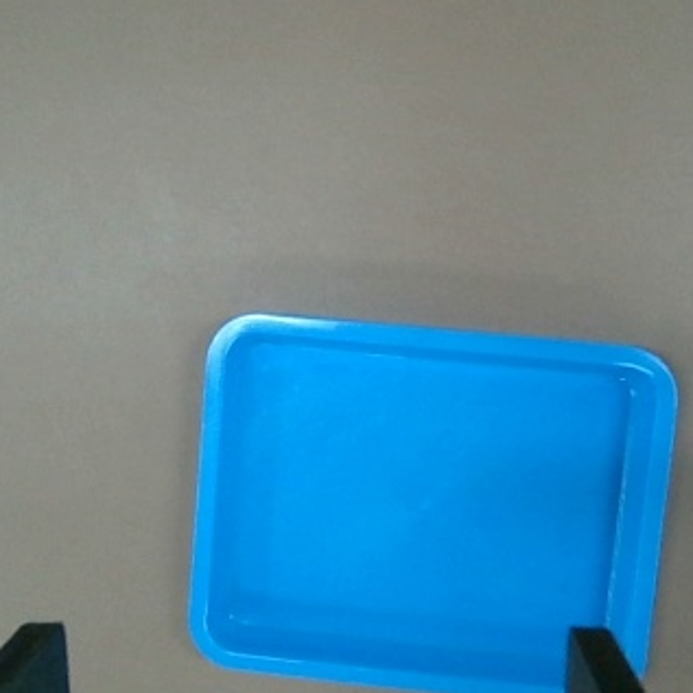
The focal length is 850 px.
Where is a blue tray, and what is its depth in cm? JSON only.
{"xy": [429, 499], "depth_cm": 63.4}
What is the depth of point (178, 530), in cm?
64.8
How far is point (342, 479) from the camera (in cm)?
63.7
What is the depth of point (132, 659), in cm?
65.7
